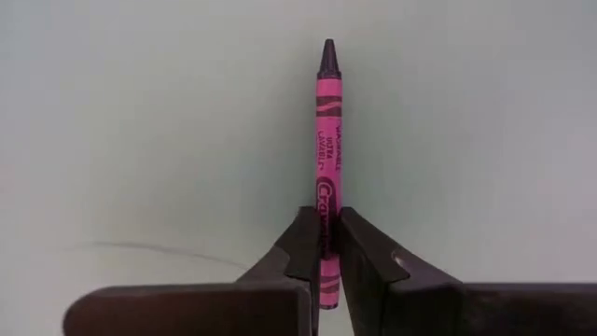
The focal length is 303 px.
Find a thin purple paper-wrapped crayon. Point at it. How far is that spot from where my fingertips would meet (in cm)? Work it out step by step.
Where the fingertips would meet: pixel (329, 224), depth ≈ 11.0 cm
Thin purple paper-wrapped crayon: pixel (328, 140), depth ≈ 9.5 cm
Ahead = object depth − fingertip depth = 9.5 − 11.0 = -1.5 cm
Right of the fingertips ≈ -0.1 cm
Down from the fingertips ≈ -2.9 cm
Total distance = √(ahead² + right² + down²) = √((-1.5)² + (-0.1)² + (-2.9)²) = 3.3 cm
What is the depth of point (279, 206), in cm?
10.7
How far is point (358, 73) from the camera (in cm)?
10.0
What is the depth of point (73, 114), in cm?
10.0
